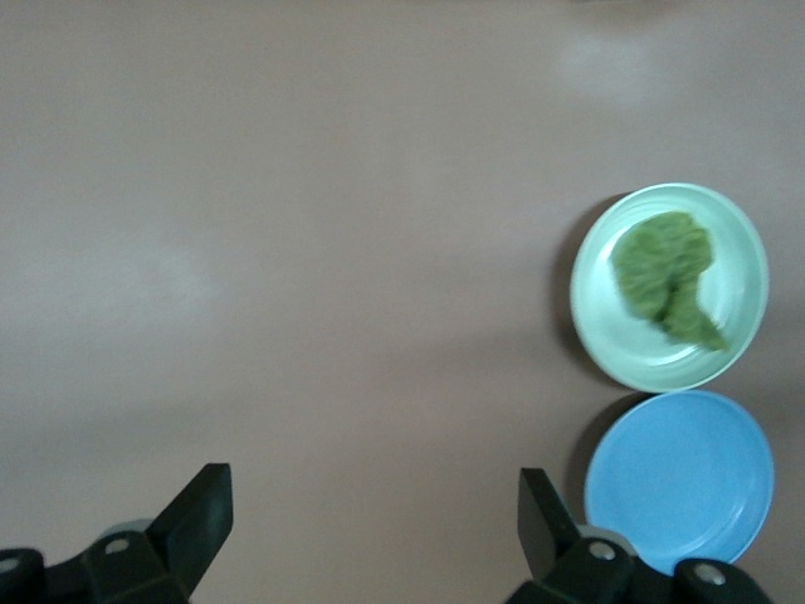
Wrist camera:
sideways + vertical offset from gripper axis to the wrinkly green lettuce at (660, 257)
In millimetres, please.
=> 254 mm to the right; 83 mm up
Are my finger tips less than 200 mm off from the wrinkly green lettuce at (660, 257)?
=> no
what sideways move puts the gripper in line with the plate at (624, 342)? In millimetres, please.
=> 224 mm to the right
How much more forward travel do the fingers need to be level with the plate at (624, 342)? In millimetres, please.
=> 314 mm
